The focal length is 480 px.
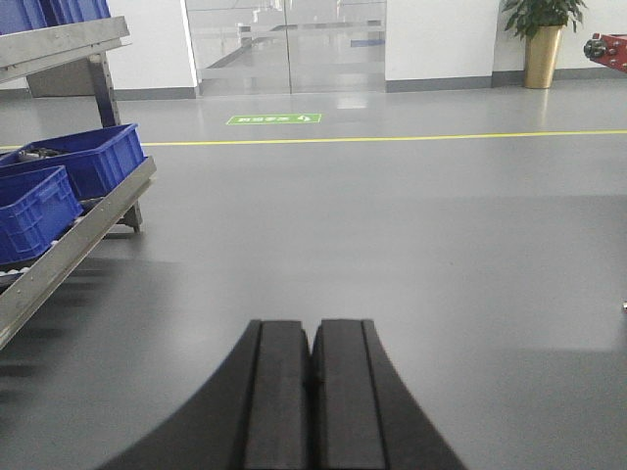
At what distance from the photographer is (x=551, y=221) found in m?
2.057

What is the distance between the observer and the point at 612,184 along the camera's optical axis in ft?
7.757

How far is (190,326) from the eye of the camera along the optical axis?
1.552 metres

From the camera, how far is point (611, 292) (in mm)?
1596

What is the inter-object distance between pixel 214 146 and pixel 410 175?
1383mm

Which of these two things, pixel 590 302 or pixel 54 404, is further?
pixel 590 302

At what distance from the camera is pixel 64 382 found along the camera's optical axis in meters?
1.361

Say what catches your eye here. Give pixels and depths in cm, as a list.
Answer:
- slanted metal rack [68, 246]: 137.3 cm

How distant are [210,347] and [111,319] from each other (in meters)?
0.387

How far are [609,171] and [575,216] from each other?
2.088 feet

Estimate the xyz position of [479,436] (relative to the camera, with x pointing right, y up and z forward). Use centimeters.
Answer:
(41.4, -52.6, 114.1)

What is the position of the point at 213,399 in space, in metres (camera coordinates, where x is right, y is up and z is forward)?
(-0.018, -0.038, 0.100)

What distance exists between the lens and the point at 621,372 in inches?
50.61

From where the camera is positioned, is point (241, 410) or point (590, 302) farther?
point (590, 302)

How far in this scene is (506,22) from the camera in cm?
432.2

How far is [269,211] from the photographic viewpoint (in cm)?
230.1

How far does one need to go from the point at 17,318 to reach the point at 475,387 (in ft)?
3.732

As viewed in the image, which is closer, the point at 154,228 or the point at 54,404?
the point at 54,404
